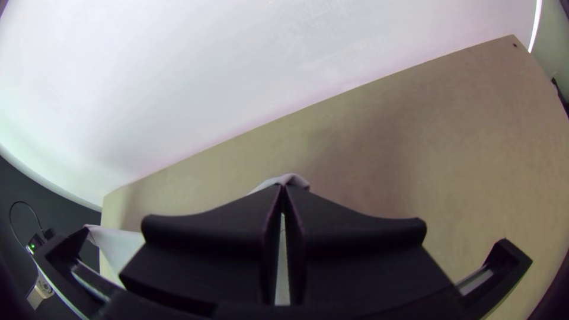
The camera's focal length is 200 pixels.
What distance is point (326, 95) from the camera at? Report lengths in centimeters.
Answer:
Looks like 23.0 centimeters.
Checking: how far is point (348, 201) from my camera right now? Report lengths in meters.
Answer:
Looks like 0.158 meters.
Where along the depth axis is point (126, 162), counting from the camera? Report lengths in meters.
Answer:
Depth: 0.343 meters.
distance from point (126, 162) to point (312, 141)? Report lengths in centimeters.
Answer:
Looks like 39.8 centimeters.
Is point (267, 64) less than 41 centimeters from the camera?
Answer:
yep
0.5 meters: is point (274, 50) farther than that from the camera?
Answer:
nope
